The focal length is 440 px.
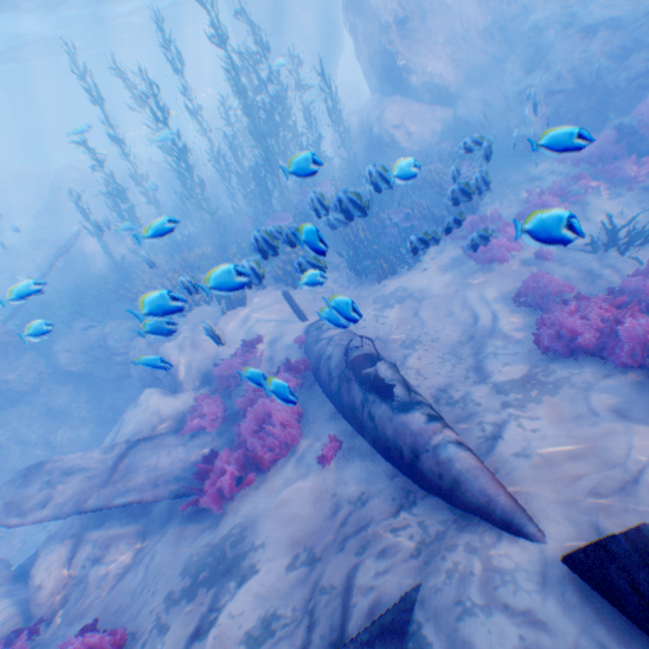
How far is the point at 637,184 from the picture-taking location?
36.9 feet

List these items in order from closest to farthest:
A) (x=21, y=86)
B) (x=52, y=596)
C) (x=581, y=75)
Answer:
(x=52, y=596) → (x=581, y=75) → (x=21, y=86)

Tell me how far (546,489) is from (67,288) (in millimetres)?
20676

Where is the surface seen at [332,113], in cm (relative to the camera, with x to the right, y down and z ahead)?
(42, -804, 1719)

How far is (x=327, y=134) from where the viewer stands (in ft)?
111

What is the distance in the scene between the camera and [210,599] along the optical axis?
5339 mm

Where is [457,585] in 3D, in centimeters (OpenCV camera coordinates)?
(116, 226, 369)

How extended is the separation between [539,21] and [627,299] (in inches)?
547

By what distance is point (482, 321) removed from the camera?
372 inches

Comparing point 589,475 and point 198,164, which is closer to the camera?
point 589,475

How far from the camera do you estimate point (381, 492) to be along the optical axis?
225 inches

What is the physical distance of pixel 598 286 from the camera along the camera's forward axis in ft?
29.5

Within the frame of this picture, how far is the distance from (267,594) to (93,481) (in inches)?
191

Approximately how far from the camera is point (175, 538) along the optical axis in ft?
24.0

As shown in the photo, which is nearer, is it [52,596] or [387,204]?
[52,596]

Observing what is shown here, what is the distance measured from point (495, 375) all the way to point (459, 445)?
8.72 ft

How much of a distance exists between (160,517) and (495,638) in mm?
6890

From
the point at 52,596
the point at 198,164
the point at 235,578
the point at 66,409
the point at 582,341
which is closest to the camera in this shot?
the point at 235,578

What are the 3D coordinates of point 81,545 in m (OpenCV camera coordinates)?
(-4.25, 3.93, 8.28)

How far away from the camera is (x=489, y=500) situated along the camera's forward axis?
430 centimetres

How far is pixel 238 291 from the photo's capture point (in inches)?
238

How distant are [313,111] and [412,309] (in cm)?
2708

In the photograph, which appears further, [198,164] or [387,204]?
[198,164]
